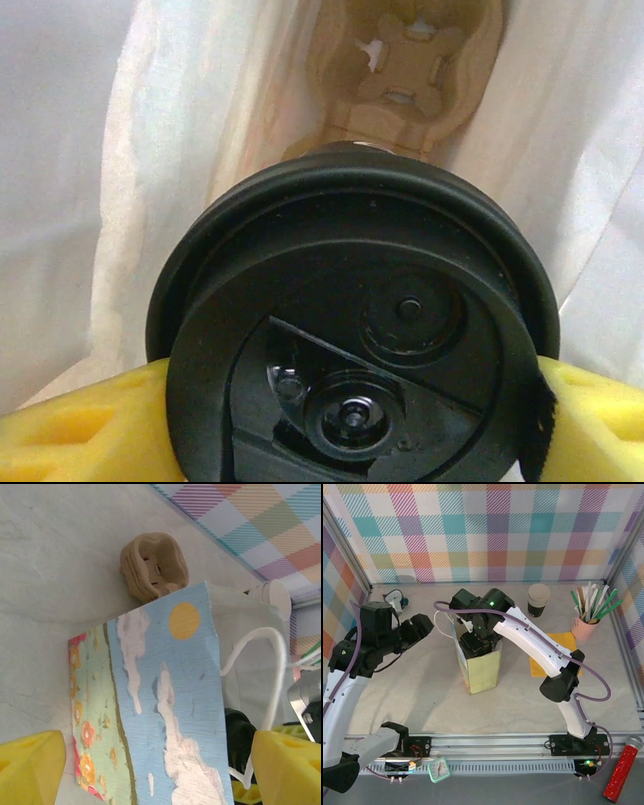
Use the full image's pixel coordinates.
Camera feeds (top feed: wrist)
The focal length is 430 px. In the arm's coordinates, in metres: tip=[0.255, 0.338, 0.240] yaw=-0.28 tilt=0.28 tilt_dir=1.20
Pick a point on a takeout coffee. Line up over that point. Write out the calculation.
Takeout coffee: pixel (355, 331)
Going straight down, the gripper lands at: (351, 383)
Offset right in the picture ~ 0.000 m
Offset up in the picture ~ 0.017 m
Picture right, in the arm's axes = (cos(yaw), sin(yaw)) = (cos(-0.28), sin(-0.28)) = (0.961, -0.276)
Picture up, in the arm's axes = (-sin(yaw), cos(yaw)) = (0.276, 0.961)
Move = offset right * picture right + offset up * picture up = 0.000 * (0.961, -0.276) + 0.017 * (0.276, 0.961) = (0.005, 0.016) m
New position = tip + move = (0.255, 0.338) + (0.005, 0.016) = (0.260, 0.354) m
Length of the move = sqrt(0.005**2 + 0.016**2) = 0.017 m
Lined up before moving (within 0.02 m)? 0.017 < 0.02, so yes
